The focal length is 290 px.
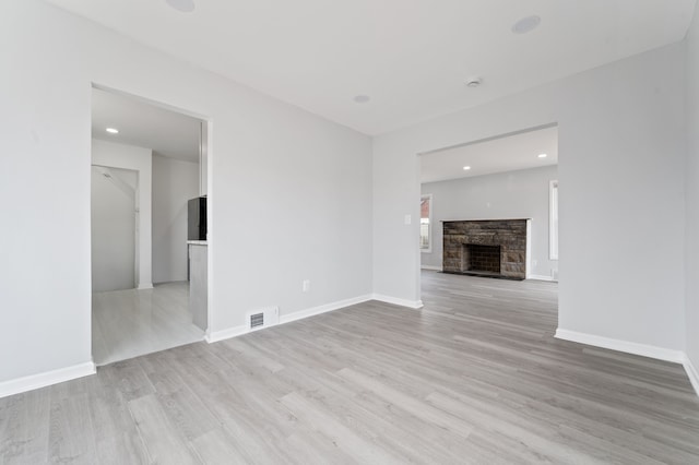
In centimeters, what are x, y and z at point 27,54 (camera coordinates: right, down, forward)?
(-207, -115, 186)

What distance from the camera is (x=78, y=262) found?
2041 millimetres

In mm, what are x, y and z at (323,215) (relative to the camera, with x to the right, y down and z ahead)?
(-336, -221, 3773)

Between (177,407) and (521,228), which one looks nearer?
(177,407)

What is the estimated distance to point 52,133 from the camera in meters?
1.94

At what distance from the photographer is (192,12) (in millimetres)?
1988

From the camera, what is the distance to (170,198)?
6062mm

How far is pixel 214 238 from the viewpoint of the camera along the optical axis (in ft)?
8.91

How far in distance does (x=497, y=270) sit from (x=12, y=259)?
26.0ft

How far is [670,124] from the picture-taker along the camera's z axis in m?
2.30

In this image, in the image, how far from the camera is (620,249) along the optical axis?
8.18 feet

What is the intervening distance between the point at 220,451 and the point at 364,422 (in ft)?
2.30

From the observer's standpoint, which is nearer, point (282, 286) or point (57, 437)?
point (57, 437)

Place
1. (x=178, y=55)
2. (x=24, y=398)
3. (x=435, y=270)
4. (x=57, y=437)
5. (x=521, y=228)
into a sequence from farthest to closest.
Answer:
(x=435, y=270) → (x=521, y=228) → (x=178, y=55) → (x=24, y=398) → (x=57, y=437)

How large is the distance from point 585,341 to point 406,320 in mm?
1658

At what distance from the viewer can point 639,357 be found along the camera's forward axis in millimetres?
2346

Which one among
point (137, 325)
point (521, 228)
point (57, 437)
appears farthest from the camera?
point (521, 228)

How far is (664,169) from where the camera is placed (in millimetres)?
2320

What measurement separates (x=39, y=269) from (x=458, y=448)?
2705mm

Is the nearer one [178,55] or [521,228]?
[178,55]

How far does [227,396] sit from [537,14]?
10.6ft

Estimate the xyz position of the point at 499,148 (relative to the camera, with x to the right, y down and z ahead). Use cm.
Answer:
(263, -146, 505)

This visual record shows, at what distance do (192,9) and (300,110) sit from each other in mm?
1606
